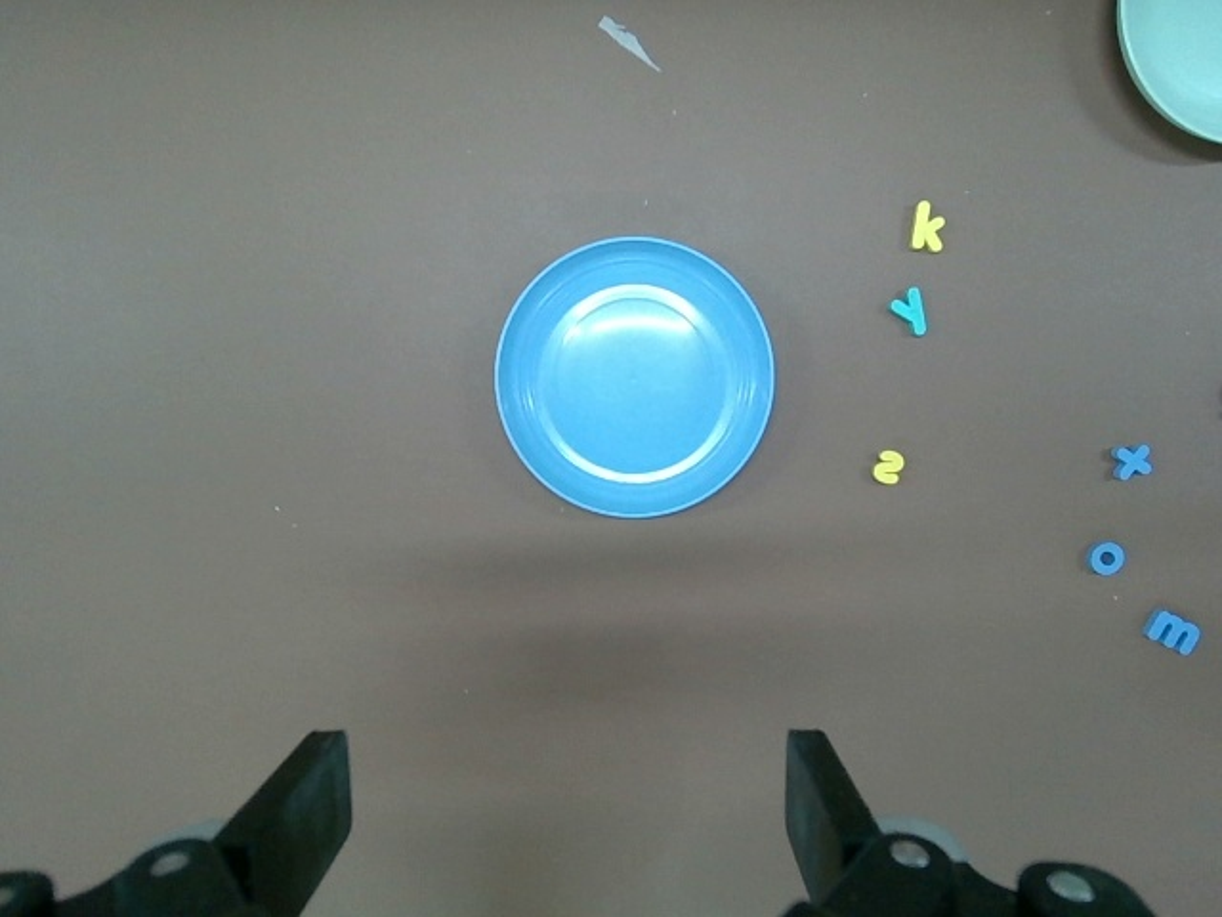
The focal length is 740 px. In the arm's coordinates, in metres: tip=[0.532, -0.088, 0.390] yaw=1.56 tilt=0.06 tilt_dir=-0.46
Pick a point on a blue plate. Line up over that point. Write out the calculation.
Blue plate: at (634, 354)
Going straight down, the gripper lands at: (618, 474)
Gap right in the image ≈ 0.014 m
Gap up in the image ≈ 0.087 m
Image right, in the arm's axes = (cos(yaw), sin(yaw)) = (cos(1.56), sin(1.56)) = (0.011, 1.000)
Image up, in the arm's axes = (-sin(yaw), cos(yaw)) = (-1.000, 0.011)
Move = gap right × image right + gap up × image up = 0.014 × (0.011, 1.000) + 0.087 × (-1.000, 0.011) = (-0.087, 0.015) m
Goal = tip + move = (0.532, -0.088) + (-0.087, 0.015) = (0.445, -0.073) m
Distance to move = √((-0.087)² + 0.015²) = 0.088 m
Lined up already (within 0.02 m)? 0.088 ≥ 0.02, so no
